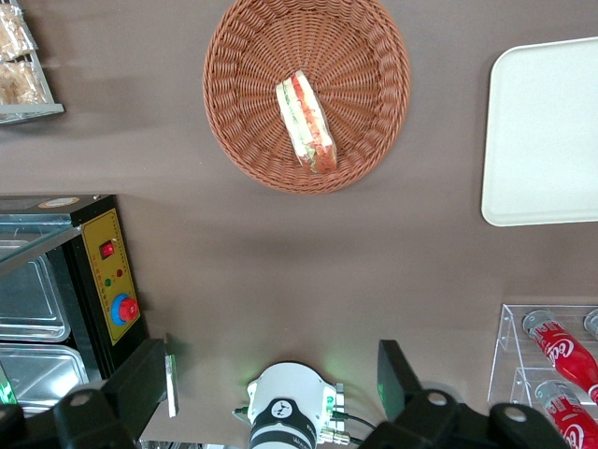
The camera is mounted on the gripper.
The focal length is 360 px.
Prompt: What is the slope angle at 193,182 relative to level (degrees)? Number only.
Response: 0

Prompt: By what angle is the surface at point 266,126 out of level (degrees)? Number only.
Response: 2

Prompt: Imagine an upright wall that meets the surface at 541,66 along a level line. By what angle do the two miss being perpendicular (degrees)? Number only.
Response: 0

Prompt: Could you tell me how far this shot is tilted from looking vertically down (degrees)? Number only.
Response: 21

